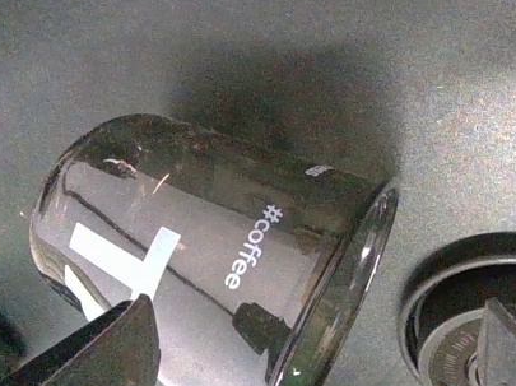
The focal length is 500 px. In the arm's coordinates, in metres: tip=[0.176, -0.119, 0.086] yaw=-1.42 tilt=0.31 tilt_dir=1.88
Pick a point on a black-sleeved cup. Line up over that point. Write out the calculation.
Black-sleeved cup: at (254, 245)
Spot straight below the gripper: (345, 266)
Gap right in the picture ≈ -0.021 m
Gap up in the picture ≈ 0.000 m
Picture right, in the arm's axes = (cos(yaw), sin(yaw)) = (cos(-1.42), sin(-1.42)) = (0.150, -0.989)
Picture up, in the arm's axes = (-sin(yaw), cos(yaw)) = (0.989, 0.150)
Move = gap right × picture right + gap up × picture up = -0.021 × (0.150, -0.989) + 0.000 × (0.989, 0.150) = (-0.003, 0.021) m
Target = tip + move = (0.176, -0.119) + (-0.003, 0.021) = (0.173, -0.098) m
Distance to move = √((-0.003)² + 0.021²) = 0.021 m
Lined up before moving (within 0.02 m)? 0.021 ≥ 0.02, so no
